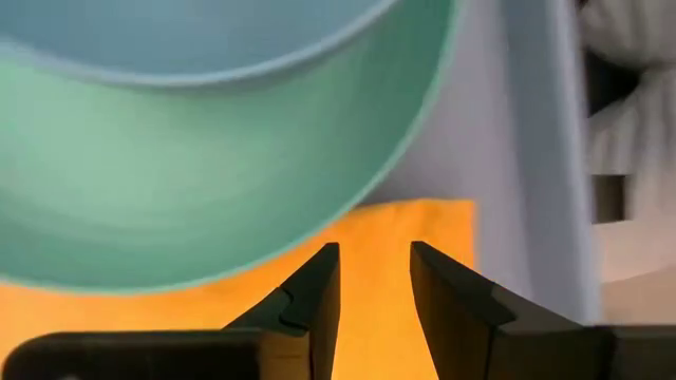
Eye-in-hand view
Prompt: Suppose a fan blew on the blue bowl at (155, 42) from the side that faces the centre of the picture. Which way would it get pushed, left or right?
[A] left
[B] right
Response: [A]

Prompt: After spinning the image half a turn, is the blue bowl at (155, 42) on the left-hand side?
[A] no
[B] yes
Response: [A]

